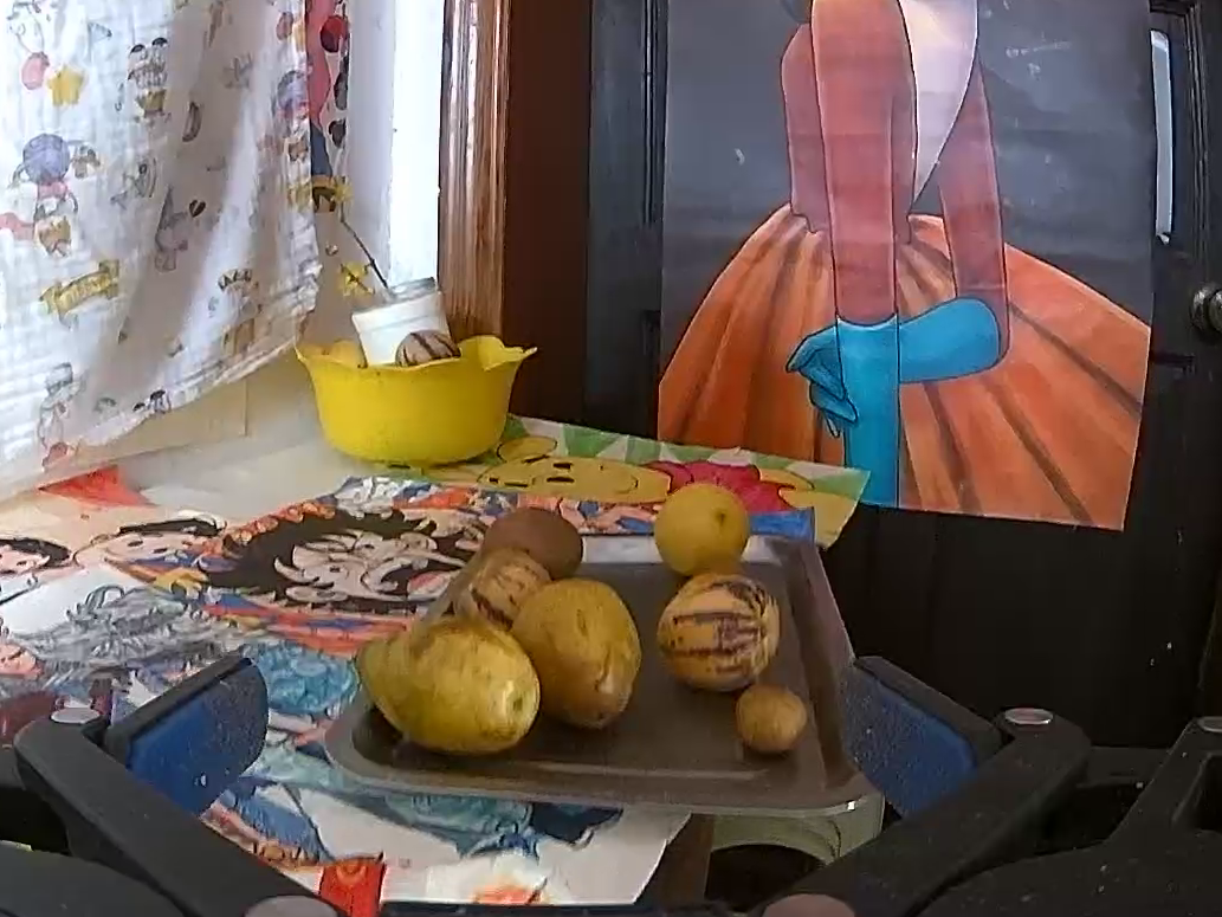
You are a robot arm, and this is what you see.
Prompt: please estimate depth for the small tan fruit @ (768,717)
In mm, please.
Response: Around 310 mm.

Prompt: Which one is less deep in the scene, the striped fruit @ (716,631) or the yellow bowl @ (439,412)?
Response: The closer one is the striped fruit.

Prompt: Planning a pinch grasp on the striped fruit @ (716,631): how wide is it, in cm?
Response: I'd say 5.2 cm.

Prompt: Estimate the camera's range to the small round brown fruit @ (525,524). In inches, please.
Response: Somewhere near 18.9 in.

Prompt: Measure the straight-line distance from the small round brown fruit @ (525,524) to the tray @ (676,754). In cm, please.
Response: Approximately 18.7 cm.

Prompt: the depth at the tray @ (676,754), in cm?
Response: Estimated at 32.1 cm.

